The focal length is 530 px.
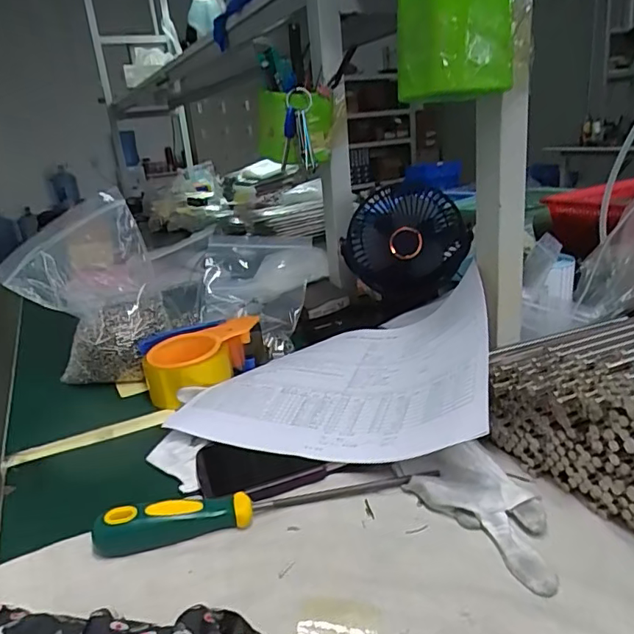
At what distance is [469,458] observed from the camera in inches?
16.37

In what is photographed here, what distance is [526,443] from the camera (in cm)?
41.5

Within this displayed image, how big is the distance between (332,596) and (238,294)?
478 mm

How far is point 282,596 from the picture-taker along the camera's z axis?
12.64 inches

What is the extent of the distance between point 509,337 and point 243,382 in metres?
0.265

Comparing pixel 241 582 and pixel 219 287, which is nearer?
pixel 241 582

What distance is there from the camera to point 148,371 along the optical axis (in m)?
0.569

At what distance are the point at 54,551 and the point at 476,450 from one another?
319 millimetres

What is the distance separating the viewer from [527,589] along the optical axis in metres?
0.315

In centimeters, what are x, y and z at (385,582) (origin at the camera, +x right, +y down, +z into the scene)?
(4.2, 16.4, 32.6)

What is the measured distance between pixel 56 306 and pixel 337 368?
0.351 m

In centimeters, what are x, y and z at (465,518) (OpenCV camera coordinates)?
(10.3, 14.0, 36.8)

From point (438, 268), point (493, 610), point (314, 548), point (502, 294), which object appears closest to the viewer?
point (493, 610)

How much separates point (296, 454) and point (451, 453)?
4.87 inches

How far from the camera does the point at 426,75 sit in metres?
0.385

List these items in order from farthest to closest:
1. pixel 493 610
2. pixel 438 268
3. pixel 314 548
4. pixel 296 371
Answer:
pixel 438 268 → pixel 296 371 → pixel 314 548 → pixel 493 610

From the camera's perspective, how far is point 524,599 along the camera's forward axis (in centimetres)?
31.0

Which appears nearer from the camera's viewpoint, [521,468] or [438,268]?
[521,468]

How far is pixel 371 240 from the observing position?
68.7 centimetres

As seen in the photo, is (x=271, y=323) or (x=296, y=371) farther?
(x=271, y=323)

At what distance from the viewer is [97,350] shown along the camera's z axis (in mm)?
593

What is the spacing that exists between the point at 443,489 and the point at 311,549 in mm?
104

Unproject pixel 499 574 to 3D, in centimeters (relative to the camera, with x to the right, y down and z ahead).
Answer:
(11.3, 16.0, 32.8)
